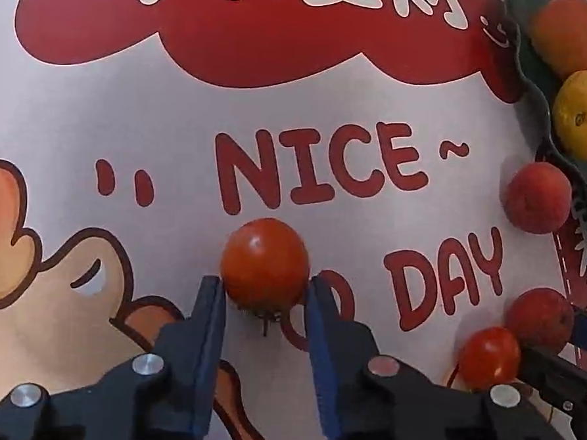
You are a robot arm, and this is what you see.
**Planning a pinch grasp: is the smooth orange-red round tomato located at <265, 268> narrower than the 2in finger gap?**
yes

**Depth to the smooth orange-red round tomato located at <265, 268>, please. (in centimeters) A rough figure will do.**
11cm

